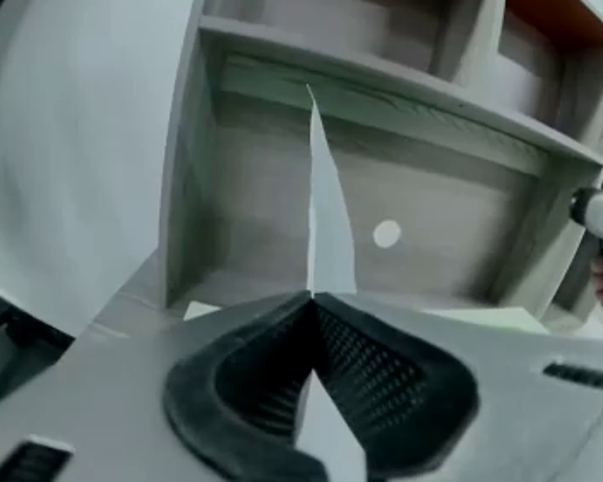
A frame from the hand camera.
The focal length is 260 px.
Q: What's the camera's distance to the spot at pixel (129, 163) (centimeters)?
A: Around 36.5 cm
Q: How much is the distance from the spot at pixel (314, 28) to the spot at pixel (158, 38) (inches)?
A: Around 9.3 in
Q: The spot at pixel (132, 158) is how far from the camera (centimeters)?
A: Around 36.2 cm
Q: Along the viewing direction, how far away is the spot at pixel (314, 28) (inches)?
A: Around 10.9 in
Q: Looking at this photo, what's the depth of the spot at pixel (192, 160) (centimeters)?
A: Around 29.2 cm
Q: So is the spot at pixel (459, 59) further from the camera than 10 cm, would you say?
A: Yes
